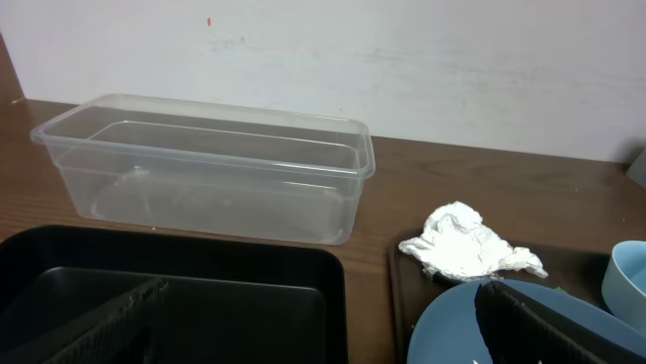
Q1. As a diptych made by cutting this image in two, which panel shows the pale blue-white cup near (624, 279), right or left?
A1. Right

Q2. Is the x-value of the tissue near (458, 249) larger than that of the pale blue-white cup near (624, 279) in the image?
A2. No

Q3. If the camera turned toward the tissue near (458, 249) and badly overshot, from which edge of the view would the tissue near (458, 249) leave, right or left?
A3. Left

